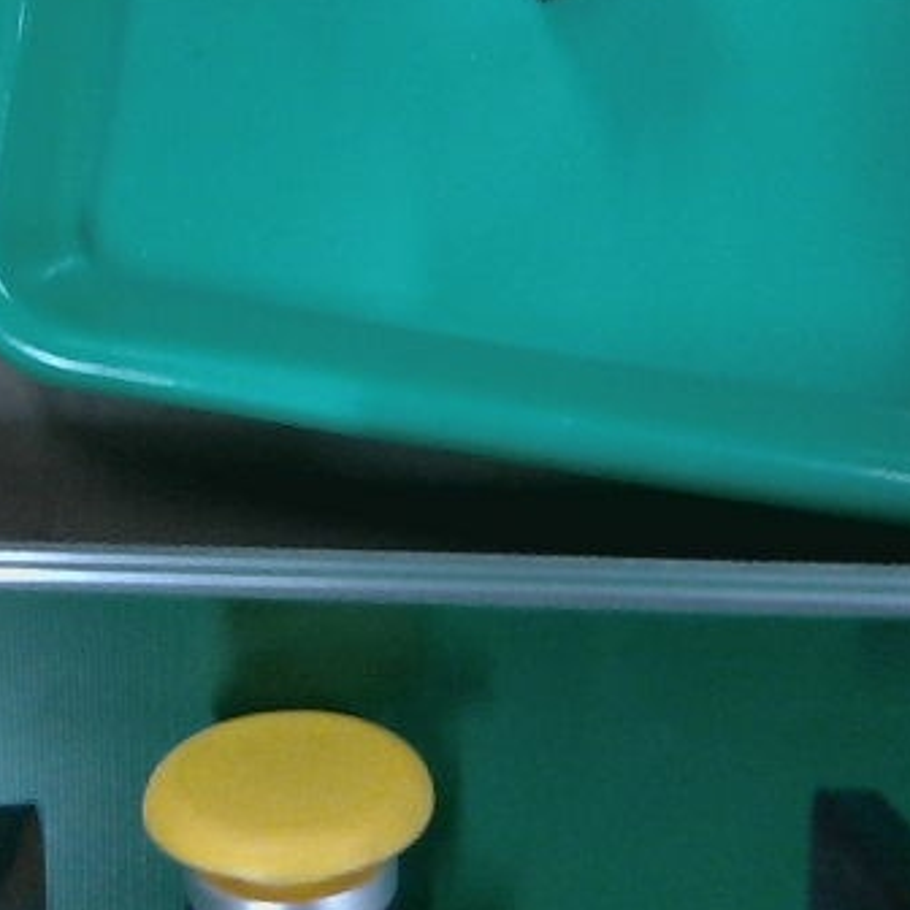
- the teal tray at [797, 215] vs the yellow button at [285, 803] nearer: yellow button
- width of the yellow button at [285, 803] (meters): 0.025
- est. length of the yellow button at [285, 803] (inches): 1.6
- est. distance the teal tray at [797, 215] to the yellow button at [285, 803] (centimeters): 15.2
